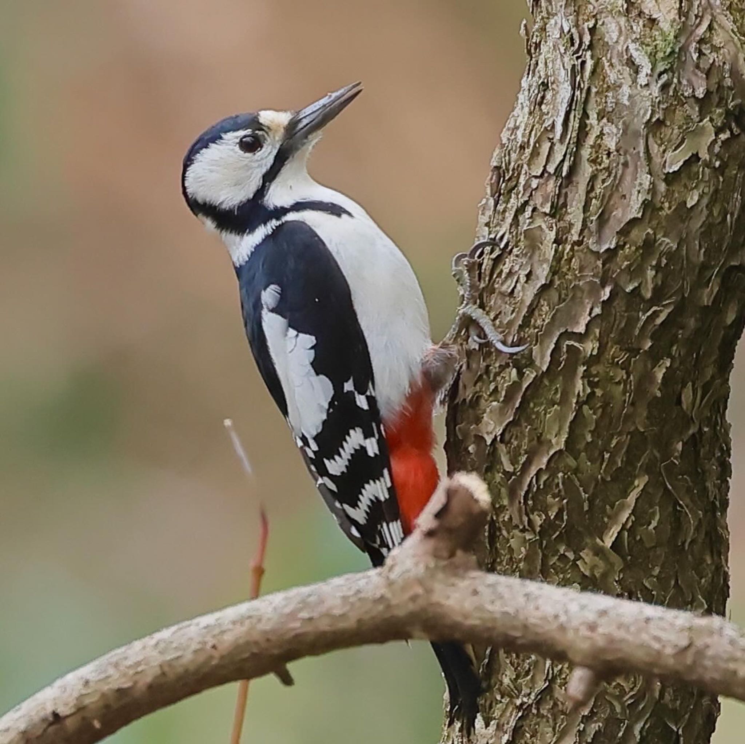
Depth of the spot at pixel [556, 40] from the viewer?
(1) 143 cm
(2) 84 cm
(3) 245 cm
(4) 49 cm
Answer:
4
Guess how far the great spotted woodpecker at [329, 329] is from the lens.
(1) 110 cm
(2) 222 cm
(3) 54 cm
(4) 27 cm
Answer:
3
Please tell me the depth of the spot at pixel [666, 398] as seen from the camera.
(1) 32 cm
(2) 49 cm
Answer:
2
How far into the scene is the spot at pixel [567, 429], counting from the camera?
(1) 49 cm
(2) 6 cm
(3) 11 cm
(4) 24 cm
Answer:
1
